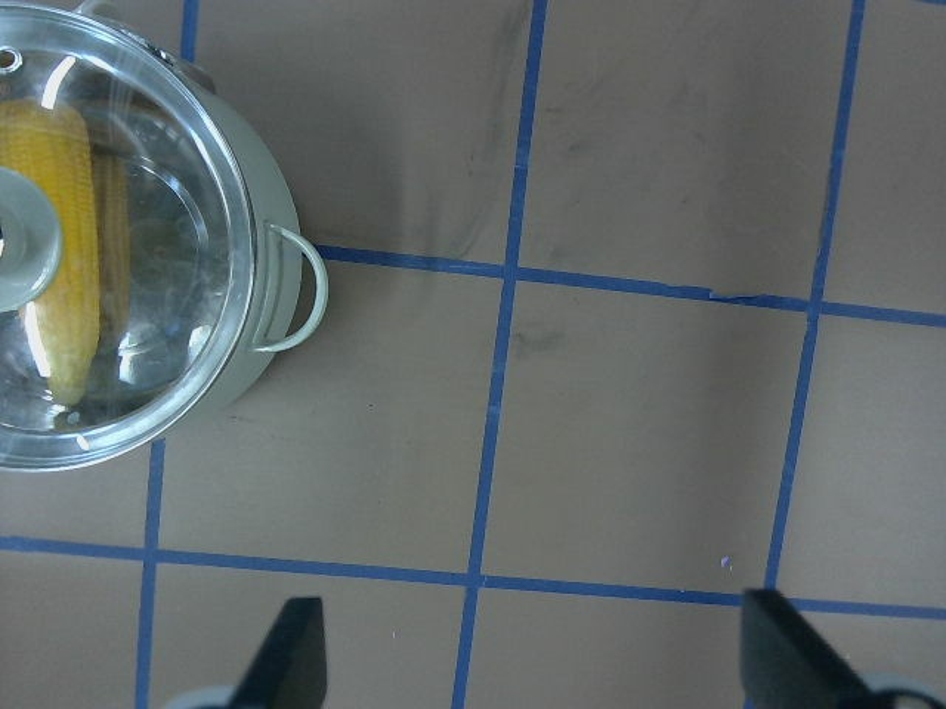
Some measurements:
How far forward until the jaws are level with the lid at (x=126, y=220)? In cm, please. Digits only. 27.6
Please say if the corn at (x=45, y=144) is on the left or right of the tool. left
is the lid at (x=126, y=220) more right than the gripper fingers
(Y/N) N
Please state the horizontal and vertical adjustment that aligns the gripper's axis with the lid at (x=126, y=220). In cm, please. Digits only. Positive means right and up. -23.0, 11.7
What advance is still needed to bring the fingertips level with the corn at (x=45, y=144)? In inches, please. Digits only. 9.6
